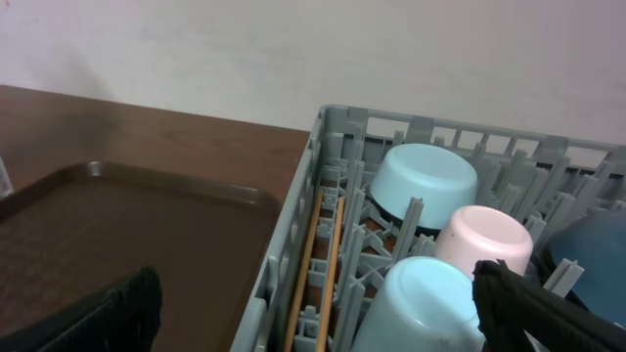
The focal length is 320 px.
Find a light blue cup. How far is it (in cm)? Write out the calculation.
Position in the image: (424, 172)
Opposite edges: (380, 169), (473, 201)
Span in the image = sqrt((473 - 380)**2 + (201 - 169)**2) = 98 px
Physical span ~ 9.9 cm
Distance from the camera = focal length * physical span / span in the image = 320 * 9.9 / 98 = 32.3 cm
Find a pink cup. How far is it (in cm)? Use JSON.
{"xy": [483, 235], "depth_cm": 22.3}
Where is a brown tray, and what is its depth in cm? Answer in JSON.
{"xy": [108, 219], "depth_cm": 35.1}
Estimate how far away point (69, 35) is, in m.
0.61
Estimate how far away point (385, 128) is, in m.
0.48
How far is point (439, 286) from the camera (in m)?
0.18
